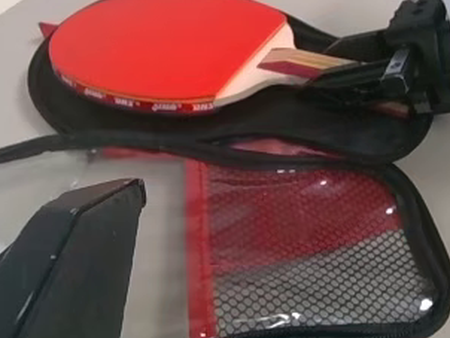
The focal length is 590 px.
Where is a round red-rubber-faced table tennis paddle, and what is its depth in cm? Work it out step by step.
Position in the image: (225, 57)
Endpoints: (49, 51), (303, 51)
Apparent size = 303 − 49 = 254 px
Actual size ≈ 16.9 cm
Depth = focal length × actual size / apparent size = 590 × 16.9 / 254 = 39.3 cm
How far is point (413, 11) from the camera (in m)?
0.312
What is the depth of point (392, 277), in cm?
26.4
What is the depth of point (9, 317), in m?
0.060
